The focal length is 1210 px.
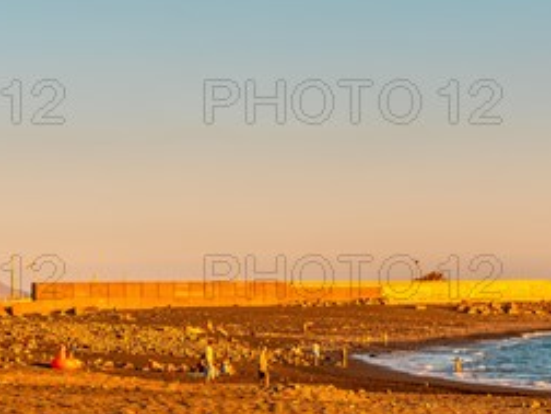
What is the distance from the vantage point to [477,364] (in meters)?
56.2

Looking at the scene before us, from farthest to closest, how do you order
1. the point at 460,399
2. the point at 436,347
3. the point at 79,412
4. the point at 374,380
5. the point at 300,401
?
the point at 436,347
the point at 374,380
the point at 460,399
the point at 300,401
the point at 79,412

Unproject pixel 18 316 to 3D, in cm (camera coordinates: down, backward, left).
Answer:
(688, -7947, 1608)

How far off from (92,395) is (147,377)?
9.82 m

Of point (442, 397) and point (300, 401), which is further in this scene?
point (442, 397)

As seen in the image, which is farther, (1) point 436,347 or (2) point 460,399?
(1) point 436,347

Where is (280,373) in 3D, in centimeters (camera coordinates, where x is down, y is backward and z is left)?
(585, -4326, -22)

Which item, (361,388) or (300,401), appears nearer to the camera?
(300,401)

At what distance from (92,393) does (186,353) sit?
2253cm

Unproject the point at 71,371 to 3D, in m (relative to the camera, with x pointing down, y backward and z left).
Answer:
(4.77, -36.57, 5.90)

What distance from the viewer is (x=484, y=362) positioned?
57.9 m

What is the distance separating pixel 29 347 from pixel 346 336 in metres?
29.4

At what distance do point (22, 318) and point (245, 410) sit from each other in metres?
53.4

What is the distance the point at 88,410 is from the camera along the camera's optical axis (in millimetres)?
24114

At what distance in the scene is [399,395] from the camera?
33.7m

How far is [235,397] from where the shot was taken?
2939cm

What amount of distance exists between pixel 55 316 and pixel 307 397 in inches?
2108

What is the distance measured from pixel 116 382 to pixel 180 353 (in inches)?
716

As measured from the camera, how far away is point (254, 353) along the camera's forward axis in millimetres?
53547

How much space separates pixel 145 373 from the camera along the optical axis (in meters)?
40.4

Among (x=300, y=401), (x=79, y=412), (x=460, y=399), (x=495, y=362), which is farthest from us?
(x=495, y=362)

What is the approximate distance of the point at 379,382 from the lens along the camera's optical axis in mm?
41898

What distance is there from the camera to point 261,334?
235 ft
